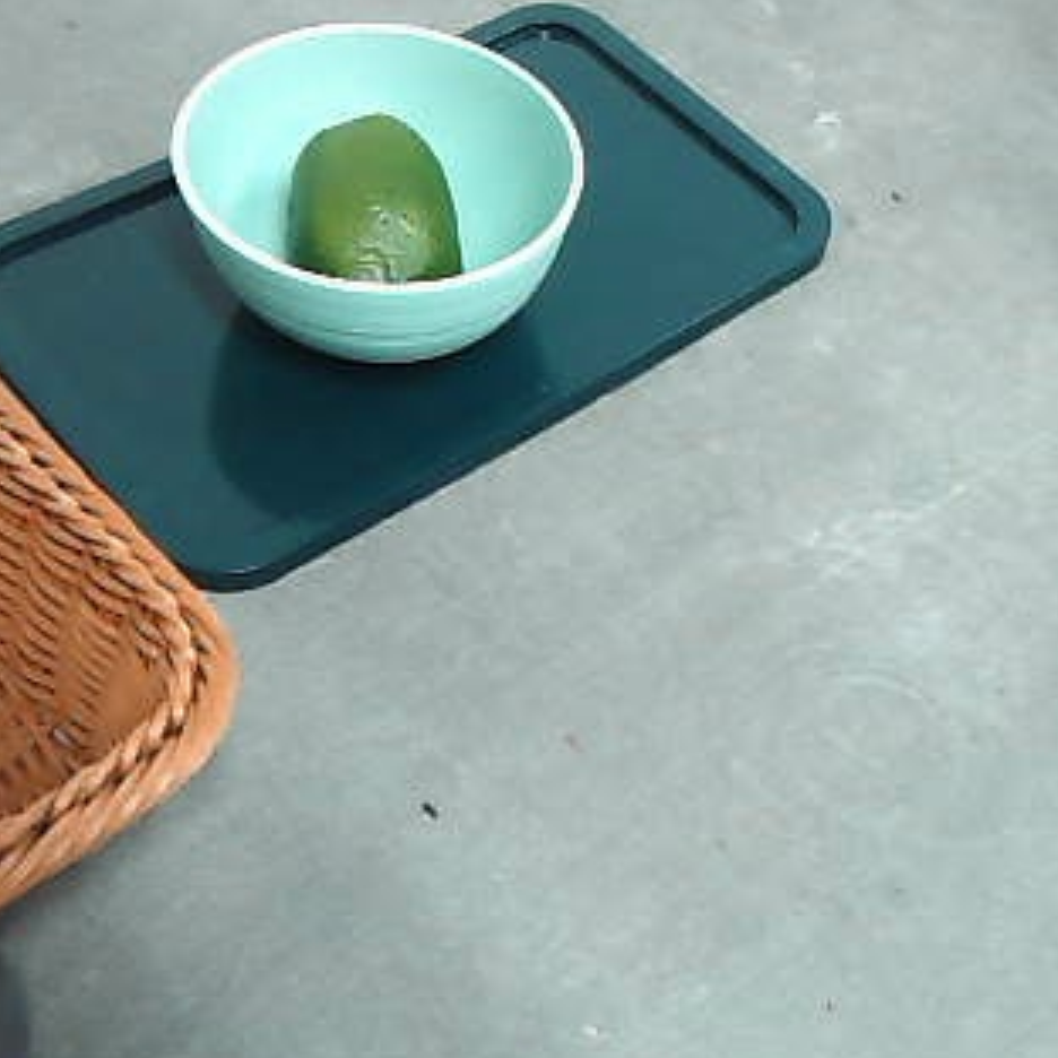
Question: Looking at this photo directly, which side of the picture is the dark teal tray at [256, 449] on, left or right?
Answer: left

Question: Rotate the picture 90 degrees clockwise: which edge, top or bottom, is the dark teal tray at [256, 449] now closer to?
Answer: top

